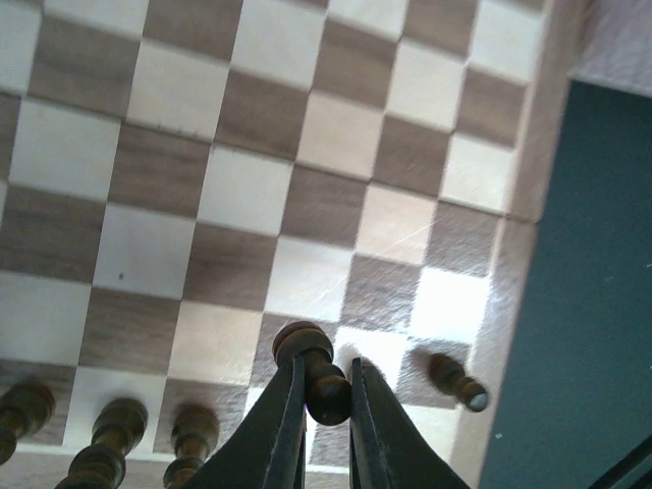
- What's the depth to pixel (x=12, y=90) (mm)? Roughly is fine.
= 129
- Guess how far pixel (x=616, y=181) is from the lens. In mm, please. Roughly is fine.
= 216
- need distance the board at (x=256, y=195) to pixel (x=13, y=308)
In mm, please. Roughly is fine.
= 91
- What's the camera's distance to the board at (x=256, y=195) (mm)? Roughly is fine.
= 149
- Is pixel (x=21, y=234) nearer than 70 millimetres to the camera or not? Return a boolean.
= false
